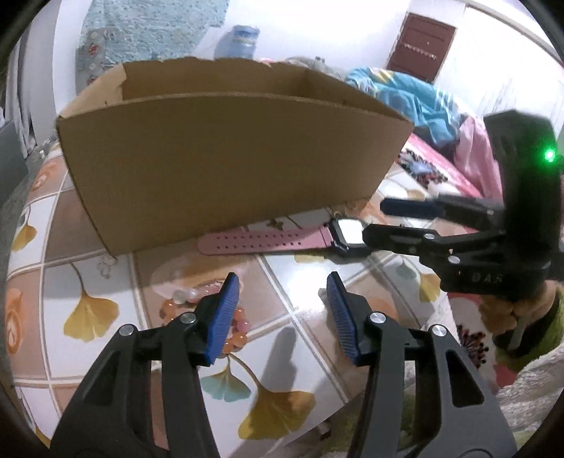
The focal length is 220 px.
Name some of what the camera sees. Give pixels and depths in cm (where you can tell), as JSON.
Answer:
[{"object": "orange bead bracelet", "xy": [236, 327]}, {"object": "pink-strapped watch", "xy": [267, 240], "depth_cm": 17.8}, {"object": "open cardboard box", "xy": [225, 158], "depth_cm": 12.3}]

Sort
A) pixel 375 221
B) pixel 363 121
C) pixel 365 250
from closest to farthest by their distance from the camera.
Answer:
pixel 363 121, pixel 365 250, pixel 375 221

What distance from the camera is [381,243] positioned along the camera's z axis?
0.141 m

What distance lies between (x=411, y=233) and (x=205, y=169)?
0.138 metres

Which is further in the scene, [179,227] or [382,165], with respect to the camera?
[382,165]

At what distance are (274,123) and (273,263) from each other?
10.3 centimetres

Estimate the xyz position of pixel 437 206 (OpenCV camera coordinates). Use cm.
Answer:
(13.8, -1.6, 15.9)

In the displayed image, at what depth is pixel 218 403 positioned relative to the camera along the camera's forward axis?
0.089 metres

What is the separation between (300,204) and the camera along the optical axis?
202 millimetres

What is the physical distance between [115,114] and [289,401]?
182 mm

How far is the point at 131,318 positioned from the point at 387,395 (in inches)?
5.74

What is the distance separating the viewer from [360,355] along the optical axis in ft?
0.201

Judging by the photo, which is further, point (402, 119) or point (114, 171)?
point (402, 119)

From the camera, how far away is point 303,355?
0.124m

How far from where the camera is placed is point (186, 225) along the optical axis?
0.150m

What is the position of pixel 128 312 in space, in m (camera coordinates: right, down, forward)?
(-0.104, 0.059, 0.108)

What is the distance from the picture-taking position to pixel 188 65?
21.7 cm

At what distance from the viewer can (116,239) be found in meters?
0.120
